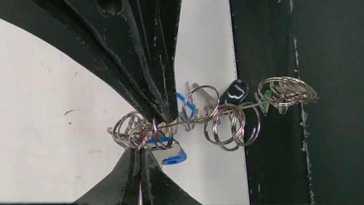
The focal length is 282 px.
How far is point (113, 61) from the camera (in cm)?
11.0
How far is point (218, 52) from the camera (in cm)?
32.3
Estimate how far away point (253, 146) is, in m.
0.313
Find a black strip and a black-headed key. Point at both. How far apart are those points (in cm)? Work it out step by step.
Black strip: at (286, 27), depth ≈ 29.6 cm
Black-headed key: at (236, 91), depth ≈ 31.6 cm
Difference across the image ≈ 8.1 cm
Depth difference = 31.6 - 29.6 = 2.0 cm
Straight-line distance = √(difference across the image² + depth difference²) = √(8.1² + 2.0²) = 8.3 cm
